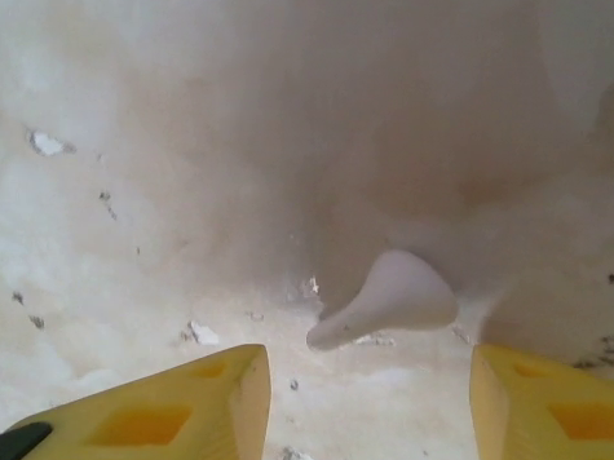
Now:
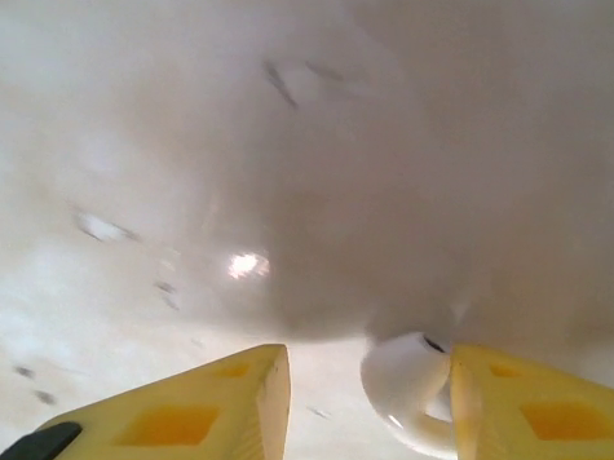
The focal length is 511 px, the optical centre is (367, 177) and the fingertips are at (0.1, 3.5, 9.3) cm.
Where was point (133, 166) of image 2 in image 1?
[61, 80]
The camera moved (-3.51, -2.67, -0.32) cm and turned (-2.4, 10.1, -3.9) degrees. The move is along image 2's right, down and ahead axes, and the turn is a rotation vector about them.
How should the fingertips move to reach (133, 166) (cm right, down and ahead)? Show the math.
Match in image 1: (61, 80)
Lens distortion: small
Corrected for the turn = (61, 80) rotated by (2.4, -10.1, 3.9) degrees = (-72, 16)
Disparity in x = -72 - 133 = -205 px
Pixels from centre = -72 - 367 = -439 px
Depth = (focal length * move right - pixels from centre * move ahead) / disparity = (511 * (-3.51) - (-439) * (-0.32)) / (-205) = (-1793.61 - 140.48) / (-205) = -1934.09 / (-205) = 9.4 cm
Right of the camera = (x - centre x) * depth / focal length = (133 - 367) * 9.4 / 511 = -4.3 cm
Down from the camera = (y - centre y) * depth / focal length = (166 - 177) * 9.4 / 511 = -0.2 cm
From the fingertips = (right, down, depth) - fingertips = (-4.3, -0.2, 9.4) - (0.1, 3.5, 9.3) = (-4.4, -3.7, 0.1) cm
Between the fingers? no
